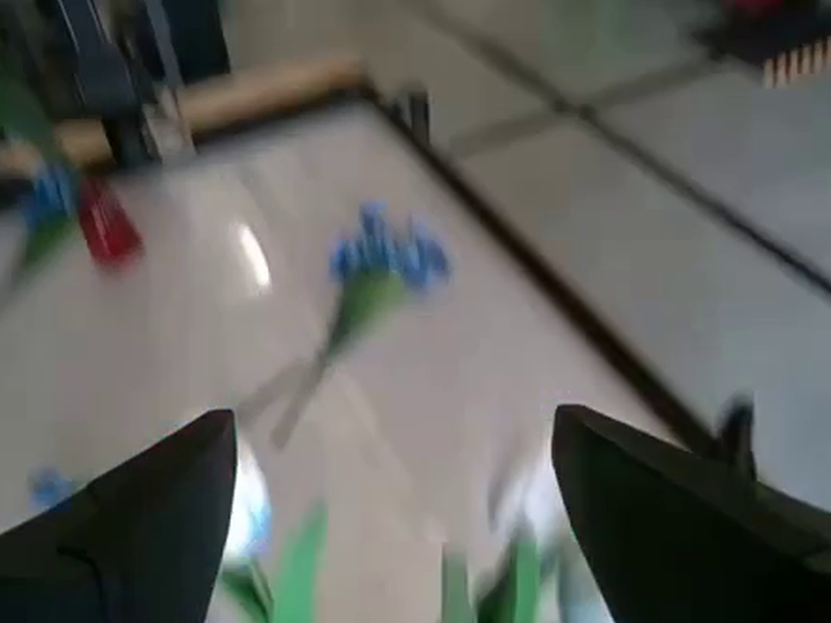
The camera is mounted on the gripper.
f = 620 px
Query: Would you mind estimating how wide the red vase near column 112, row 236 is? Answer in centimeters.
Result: Best guess: 5.5 cm.
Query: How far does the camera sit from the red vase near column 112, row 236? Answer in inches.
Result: Maybe 28.8 in.
